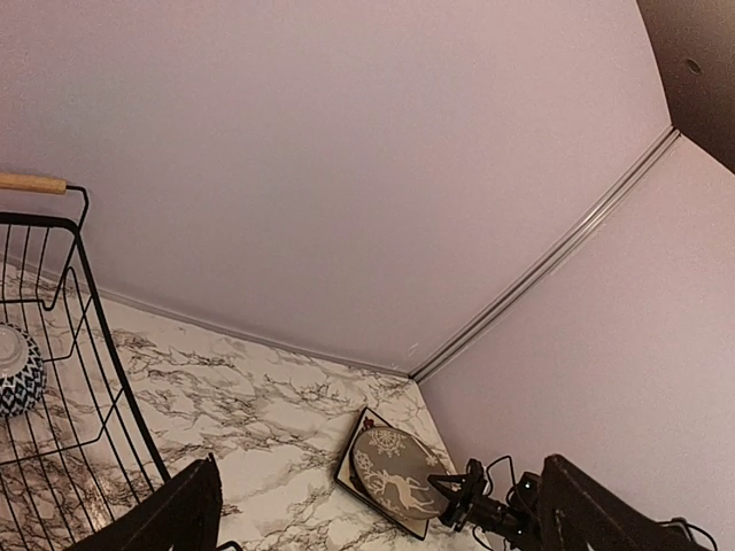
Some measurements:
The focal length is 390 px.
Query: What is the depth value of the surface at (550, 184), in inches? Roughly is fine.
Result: Somewhere near 28 in.
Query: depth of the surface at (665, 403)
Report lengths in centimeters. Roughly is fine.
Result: Approximately 59 cm.
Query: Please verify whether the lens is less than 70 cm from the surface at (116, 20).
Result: yes
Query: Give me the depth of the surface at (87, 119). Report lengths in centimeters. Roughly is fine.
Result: 36 cm, roughly.
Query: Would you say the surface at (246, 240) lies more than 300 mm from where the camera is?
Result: yes
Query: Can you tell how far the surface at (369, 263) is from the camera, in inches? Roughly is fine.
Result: It's roughly 27 in from the lens.
